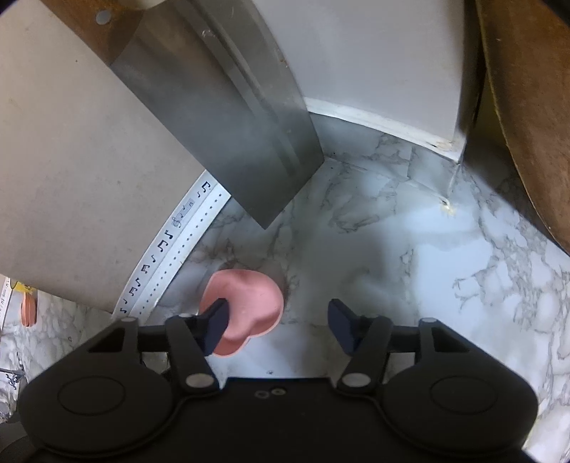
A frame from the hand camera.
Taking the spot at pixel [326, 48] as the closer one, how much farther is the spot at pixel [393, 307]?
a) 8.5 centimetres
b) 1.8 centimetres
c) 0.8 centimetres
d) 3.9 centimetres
d
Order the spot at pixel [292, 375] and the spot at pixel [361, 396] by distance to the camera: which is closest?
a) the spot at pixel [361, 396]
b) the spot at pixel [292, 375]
a
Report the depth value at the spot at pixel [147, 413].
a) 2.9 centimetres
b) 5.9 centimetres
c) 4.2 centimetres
c
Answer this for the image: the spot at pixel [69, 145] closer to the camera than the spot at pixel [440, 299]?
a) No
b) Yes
b
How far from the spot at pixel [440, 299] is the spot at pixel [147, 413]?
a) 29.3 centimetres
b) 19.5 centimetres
b
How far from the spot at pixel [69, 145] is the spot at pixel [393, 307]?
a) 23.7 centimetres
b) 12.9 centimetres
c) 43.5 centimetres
a
